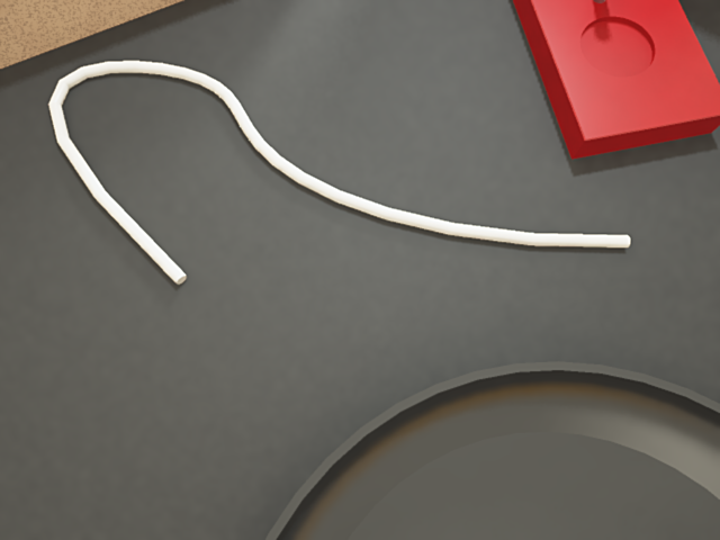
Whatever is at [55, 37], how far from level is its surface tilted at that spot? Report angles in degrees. 90 degrees
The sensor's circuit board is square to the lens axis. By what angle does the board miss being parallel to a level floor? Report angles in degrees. 18 degrees
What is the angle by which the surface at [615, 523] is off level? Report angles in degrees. 0 degrees
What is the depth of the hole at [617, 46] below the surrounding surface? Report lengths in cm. 0.3 cm
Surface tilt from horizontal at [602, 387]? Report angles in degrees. 50 degrees
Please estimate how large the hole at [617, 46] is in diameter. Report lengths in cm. 3.8 cm
